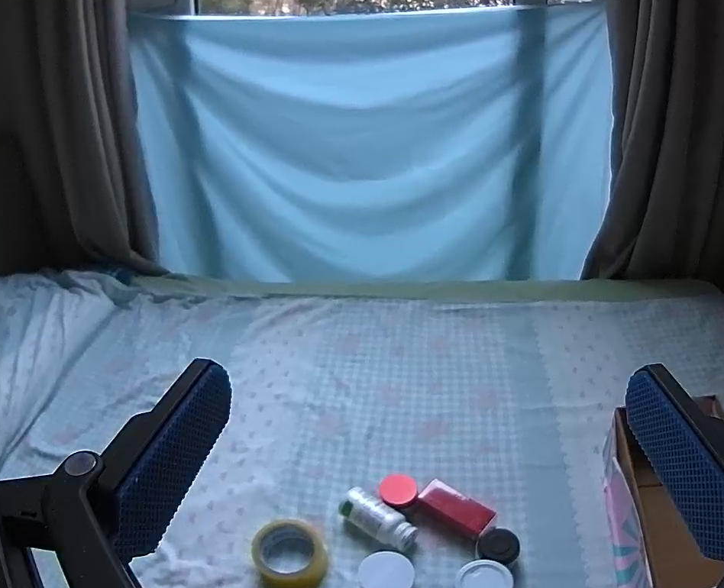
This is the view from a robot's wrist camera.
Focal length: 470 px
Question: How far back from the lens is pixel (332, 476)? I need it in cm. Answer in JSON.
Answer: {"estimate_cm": 70.7}

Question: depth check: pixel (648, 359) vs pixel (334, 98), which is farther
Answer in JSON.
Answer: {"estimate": "pixel (334, 98)"}

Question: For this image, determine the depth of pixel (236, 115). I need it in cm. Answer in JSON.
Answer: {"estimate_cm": 123.7}

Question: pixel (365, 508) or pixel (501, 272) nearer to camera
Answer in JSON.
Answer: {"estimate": "pixel (365, 508)"}

